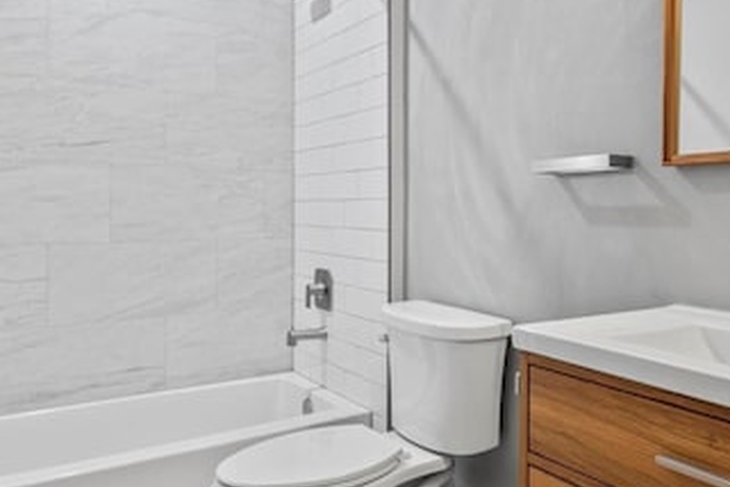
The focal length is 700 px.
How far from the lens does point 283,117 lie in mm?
3296

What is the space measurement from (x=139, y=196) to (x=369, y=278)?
1039 millimetres

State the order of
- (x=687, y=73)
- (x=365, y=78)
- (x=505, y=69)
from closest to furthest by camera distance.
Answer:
(x=687, y=73)
(x=505, y=69)
(x=365, y=78)

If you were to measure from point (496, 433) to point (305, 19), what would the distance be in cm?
205

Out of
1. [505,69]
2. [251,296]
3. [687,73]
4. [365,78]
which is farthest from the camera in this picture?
[251,296]

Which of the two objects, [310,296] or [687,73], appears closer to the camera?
[687,73]

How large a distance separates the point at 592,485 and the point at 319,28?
2.37 m

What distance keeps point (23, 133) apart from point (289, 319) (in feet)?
4.37

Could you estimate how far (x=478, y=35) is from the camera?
2.14 metres

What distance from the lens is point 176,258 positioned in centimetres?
311

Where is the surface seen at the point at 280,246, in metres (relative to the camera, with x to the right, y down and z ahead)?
(-0.37, 0.01, 3.32)

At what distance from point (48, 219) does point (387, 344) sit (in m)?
1.43

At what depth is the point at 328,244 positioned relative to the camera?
3038 millimetres

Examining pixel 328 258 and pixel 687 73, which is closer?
pixel 687 73

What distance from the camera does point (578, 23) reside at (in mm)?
1768

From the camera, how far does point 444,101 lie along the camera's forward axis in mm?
2318

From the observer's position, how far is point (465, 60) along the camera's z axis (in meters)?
2.21

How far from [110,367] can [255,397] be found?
608 mm

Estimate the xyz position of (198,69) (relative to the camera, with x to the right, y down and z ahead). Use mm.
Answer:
(-704, -761, 3112)

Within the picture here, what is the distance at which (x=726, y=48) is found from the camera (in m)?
1.41

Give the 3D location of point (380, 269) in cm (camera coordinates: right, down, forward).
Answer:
(7, 9, 263)

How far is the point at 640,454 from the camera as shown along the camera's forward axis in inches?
42.9

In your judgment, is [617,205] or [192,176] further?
[192,176]
